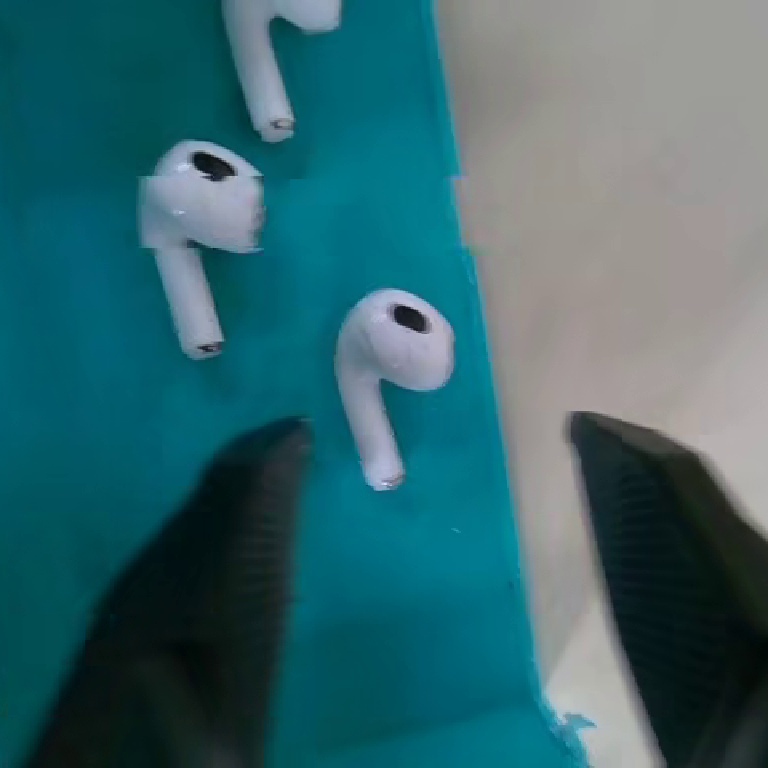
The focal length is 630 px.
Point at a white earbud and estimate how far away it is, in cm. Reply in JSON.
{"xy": [202, 199], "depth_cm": 10.9}
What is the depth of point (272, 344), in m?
0.131
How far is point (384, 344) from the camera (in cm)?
11.7
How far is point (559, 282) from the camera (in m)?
0.141
